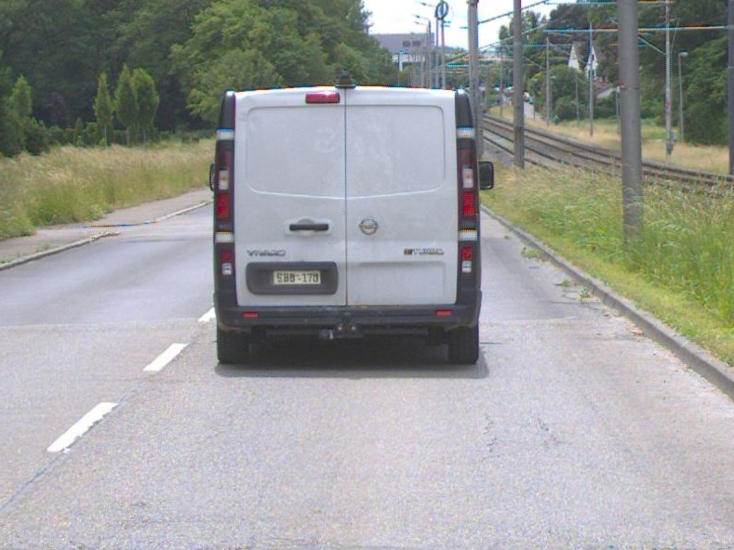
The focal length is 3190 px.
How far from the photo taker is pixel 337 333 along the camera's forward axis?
20946 millimetres

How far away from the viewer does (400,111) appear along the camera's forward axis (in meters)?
21.0

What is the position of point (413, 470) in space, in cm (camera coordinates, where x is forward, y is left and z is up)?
(1474, -21, -90)

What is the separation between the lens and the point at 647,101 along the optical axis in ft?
117

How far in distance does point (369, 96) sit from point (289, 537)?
906 cm

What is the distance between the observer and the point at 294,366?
21.5 metres

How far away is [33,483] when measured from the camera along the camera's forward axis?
46.2 ft

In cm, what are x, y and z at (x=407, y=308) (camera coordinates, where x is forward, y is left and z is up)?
(2101, -27, -22)

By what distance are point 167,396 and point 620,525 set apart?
21.0 ft

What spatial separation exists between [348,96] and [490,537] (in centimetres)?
894

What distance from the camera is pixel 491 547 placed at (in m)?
12.1

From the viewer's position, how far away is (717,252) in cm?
2750

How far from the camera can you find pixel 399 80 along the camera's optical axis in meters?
21.3

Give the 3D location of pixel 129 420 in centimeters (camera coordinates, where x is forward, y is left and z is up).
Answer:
(1726, 128, -78)

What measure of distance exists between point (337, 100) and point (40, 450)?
6.06 m

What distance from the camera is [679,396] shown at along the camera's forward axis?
758 inches
